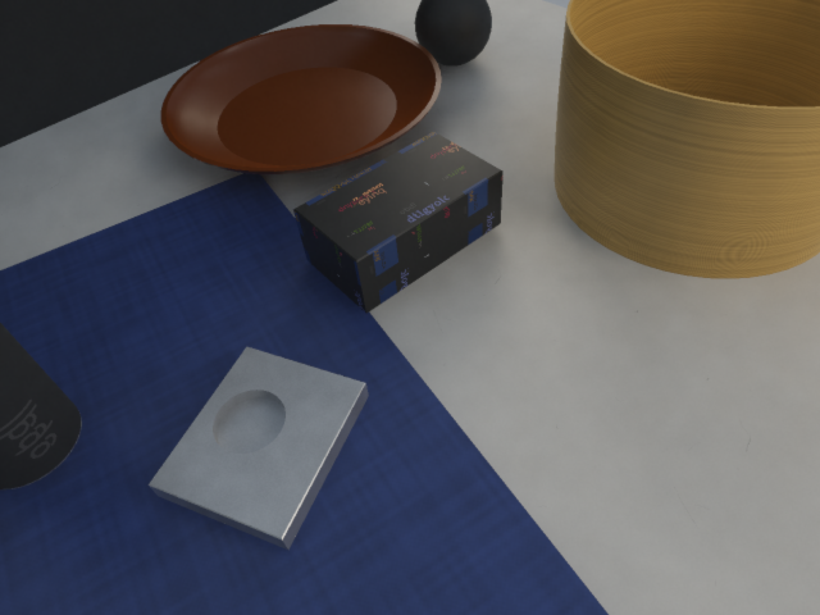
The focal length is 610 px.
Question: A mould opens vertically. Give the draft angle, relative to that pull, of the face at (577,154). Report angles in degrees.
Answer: Roughly 3 degrees

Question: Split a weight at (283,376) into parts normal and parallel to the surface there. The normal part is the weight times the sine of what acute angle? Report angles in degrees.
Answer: Roughly 90 degrees

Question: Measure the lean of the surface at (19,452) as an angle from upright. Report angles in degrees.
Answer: Roughly 0 degrees

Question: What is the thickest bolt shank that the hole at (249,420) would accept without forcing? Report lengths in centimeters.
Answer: Roughly 3.6 centimetres

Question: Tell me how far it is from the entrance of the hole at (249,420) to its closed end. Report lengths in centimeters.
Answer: Roughly 0.7 centimetres

